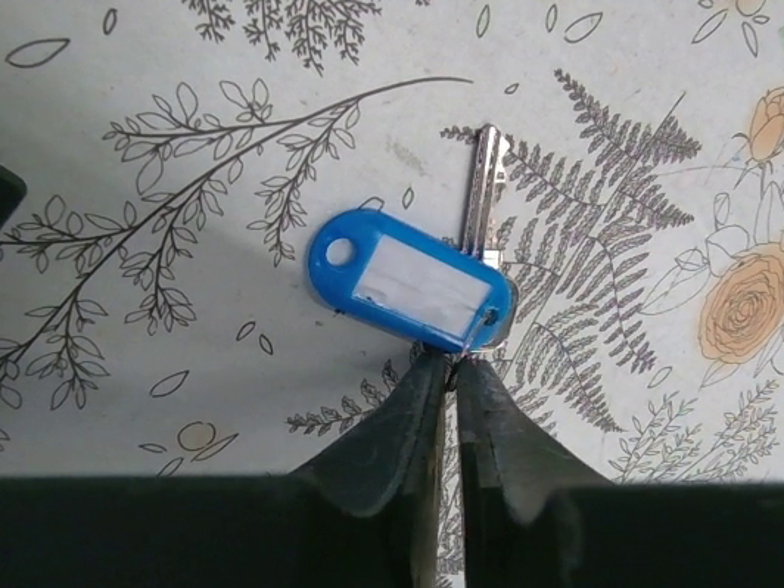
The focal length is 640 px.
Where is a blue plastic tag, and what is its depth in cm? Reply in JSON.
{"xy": [389, 274], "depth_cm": 13.2}
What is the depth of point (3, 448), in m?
0.12
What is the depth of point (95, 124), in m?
0.10
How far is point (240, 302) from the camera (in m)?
0.12
